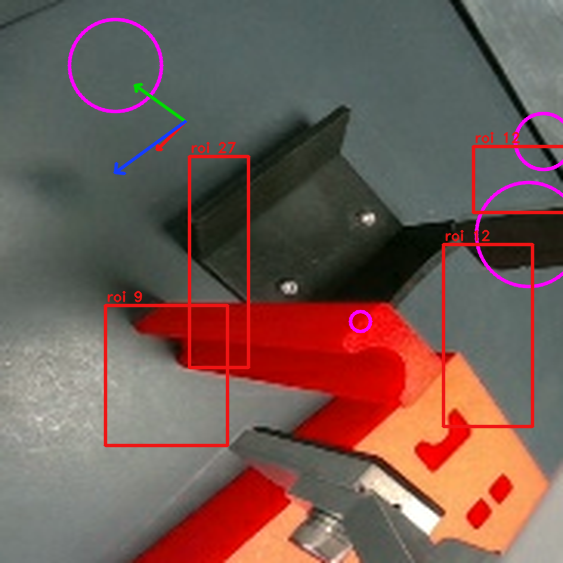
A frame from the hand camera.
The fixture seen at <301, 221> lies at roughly 34.1 centimeters from the camera.
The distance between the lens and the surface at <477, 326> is 42.8 centimeters.
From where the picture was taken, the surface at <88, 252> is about 28.5 centimeters away.
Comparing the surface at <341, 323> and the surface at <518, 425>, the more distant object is the surface at <518, 425>.
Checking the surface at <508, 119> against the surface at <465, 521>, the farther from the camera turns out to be the surface at <508, 119>.
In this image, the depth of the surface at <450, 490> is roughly 33.6 centimeters.
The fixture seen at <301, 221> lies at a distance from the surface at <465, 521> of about 23.8 centimeters.
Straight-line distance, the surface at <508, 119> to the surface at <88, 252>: 32.5 centimeters.
